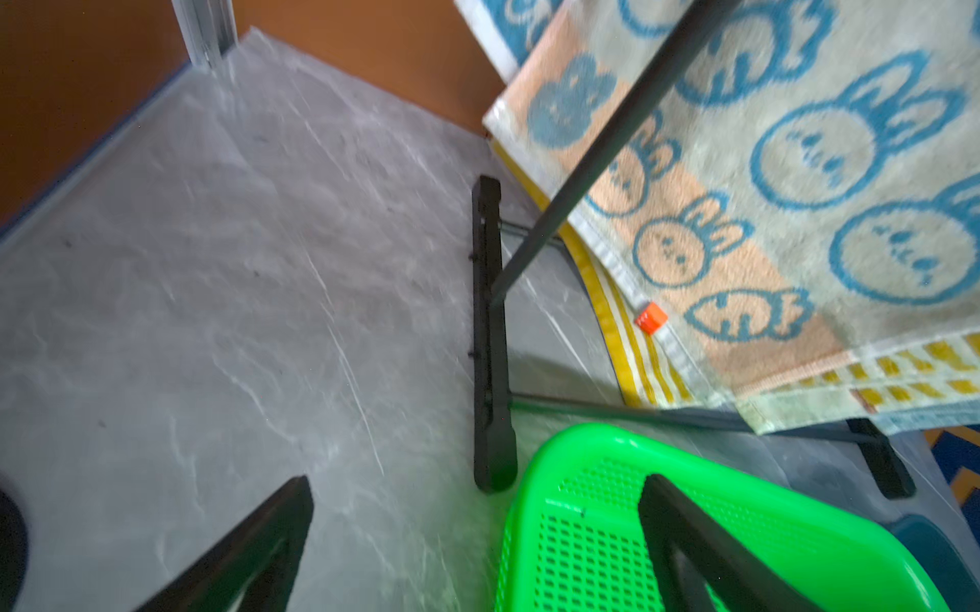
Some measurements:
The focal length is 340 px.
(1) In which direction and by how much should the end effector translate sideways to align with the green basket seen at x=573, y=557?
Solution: Right: 7.2 centimetres.
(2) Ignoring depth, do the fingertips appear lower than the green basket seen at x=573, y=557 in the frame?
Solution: No.
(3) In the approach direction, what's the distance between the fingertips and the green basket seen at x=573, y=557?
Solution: 9.0 centimetres.
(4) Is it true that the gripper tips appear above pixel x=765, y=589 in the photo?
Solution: Yes.
